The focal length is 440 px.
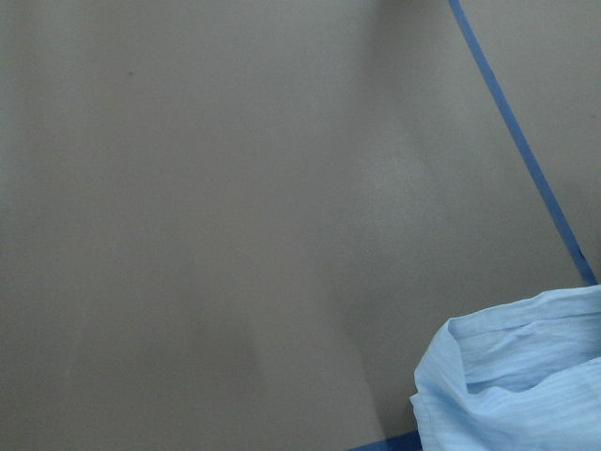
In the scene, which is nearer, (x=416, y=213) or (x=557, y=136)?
(x=416, y=213)

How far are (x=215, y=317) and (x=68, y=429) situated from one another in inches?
3.81

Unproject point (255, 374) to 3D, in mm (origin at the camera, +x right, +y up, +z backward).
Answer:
(-26, -85, -254)

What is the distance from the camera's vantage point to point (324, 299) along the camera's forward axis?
0.274 meters

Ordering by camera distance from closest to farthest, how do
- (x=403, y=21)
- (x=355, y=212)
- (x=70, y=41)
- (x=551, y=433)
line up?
(x=551, y=433) → (x=355, y=212) → (x=70, y=41) → (x=403, y=21)

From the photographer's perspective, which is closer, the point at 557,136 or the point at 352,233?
the point at 352,233

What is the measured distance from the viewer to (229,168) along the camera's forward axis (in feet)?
0.991

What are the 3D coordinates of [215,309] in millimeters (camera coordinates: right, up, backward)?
(-52, -50, -266)

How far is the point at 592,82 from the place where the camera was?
0.363 meters

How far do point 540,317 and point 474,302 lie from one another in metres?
0.041

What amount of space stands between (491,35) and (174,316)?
34.1 centimetres

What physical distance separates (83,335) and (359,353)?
0.531ft

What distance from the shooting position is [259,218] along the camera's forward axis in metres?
0.290

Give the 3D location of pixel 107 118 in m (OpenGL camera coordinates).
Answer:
(-0.136, 0.077, -0.308)

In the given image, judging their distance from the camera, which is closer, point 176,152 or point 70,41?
point 176,152

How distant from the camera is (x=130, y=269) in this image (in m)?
0.269

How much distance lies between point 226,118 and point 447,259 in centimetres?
18.3

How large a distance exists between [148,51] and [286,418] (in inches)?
10.99

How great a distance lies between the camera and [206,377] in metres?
0.251

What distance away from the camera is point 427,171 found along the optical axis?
1.037 feet

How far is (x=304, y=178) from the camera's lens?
11.99 inches

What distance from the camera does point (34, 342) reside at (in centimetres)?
24.8

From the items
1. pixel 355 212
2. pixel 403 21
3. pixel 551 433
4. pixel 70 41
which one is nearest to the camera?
pixel 551 433
